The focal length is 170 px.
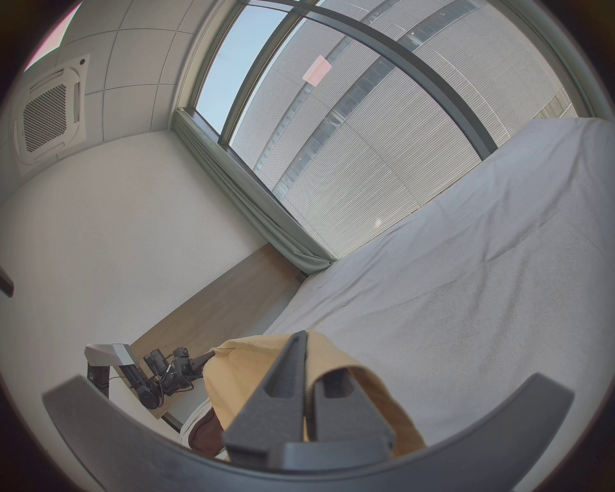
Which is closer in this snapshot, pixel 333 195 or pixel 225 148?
pixel 333 195

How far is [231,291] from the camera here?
41.98 inches

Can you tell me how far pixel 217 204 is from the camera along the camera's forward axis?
1.369 meters

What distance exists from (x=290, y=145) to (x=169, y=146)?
56.22 inches

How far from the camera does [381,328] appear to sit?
0.357 m

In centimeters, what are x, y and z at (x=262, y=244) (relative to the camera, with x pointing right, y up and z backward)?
(-38.9, 2.5, -145.0)

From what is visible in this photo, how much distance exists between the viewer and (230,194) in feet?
4.545

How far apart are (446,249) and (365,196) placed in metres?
0.746

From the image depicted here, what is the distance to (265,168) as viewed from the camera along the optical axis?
52.43 inches

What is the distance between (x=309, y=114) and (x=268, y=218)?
0.840m

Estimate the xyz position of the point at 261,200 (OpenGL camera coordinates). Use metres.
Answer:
(-0.366, 0.373, -1.290)

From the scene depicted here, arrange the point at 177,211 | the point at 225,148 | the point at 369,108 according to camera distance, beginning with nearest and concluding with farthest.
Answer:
1. the point at 369,108
2. the point at 177,211
3. the point at 225,148

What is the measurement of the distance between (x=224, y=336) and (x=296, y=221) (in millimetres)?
958

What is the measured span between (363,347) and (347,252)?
0.982 m

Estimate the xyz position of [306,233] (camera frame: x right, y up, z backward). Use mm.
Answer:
(-5, 111, -1287)

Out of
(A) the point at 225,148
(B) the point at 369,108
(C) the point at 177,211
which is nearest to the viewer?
(B) the point at 369,108

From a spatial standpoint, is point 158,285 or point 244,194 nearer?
point 158,285

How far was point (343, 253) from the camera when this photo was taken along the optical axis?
131.7 cm

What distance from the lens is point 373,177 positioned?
97.2 centimetres

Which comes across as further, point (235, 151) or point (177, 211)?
point (235, 151)

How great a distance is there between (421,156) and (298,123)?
850mm

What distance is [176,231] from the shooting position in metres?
1.051

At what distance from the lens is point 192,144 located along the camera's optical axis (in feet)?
4.439
